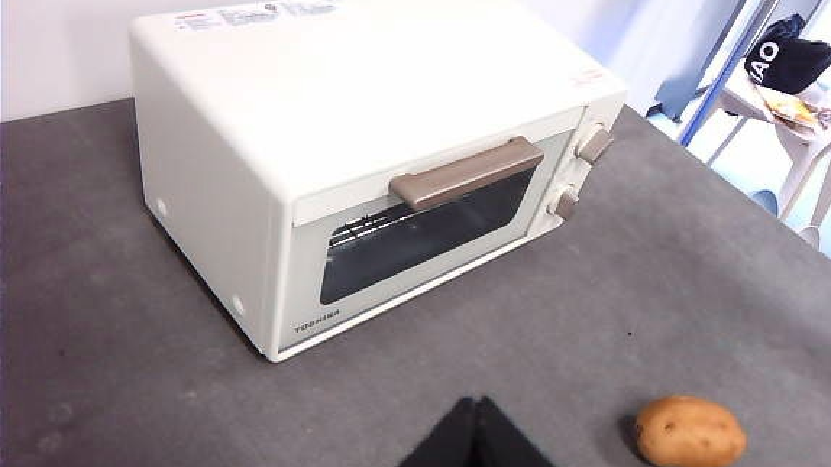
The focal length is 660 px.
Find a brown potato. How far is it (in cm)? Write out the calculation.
Location: (689, 434)
Edges: (634, 433), (746, 433)
Apparent size = 746 - 634 = 112 px
True size ≈ 9.5 cm
Distance from the camera = focal length · true size / apparent size = 660 · 9.5 / 112 = 56.0 cm
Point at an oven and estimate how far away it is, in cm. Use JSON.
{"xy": [361, 68], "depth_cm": 49.3}
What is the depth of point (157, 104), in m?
0.473
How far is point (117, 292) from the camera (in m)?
0.549
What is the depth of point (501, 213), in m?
0.609
